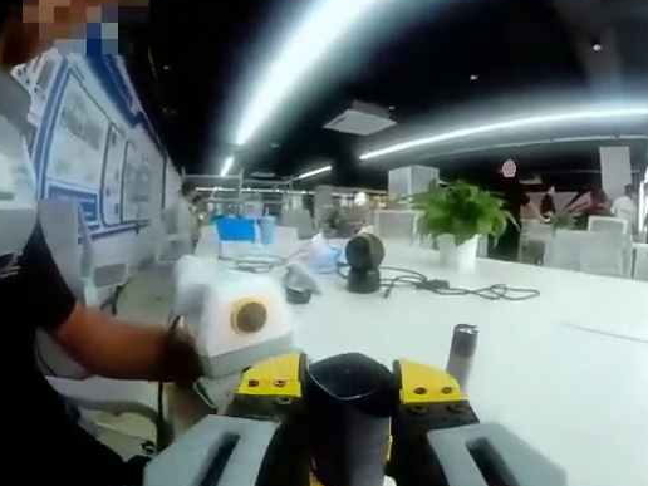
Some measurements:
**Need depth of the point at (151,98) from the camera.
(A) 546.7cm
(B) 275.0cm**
B

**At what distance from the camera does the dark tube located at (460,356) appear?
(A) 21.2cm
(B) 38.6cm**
A

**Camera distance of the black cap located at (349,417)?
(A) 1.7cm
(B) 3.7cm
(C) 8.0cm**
C

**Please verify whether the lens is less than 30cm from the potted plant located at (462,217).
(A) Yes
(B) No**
B

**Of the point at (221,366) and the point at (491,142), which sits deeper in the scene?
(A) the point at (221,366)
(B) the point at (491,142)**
B

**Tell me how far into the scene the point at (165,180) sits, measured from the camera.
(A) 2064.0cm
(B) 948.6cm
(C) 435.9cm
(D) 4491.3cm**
C

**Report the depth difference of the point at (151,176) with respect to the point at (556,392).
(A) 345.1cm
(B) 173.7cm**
A

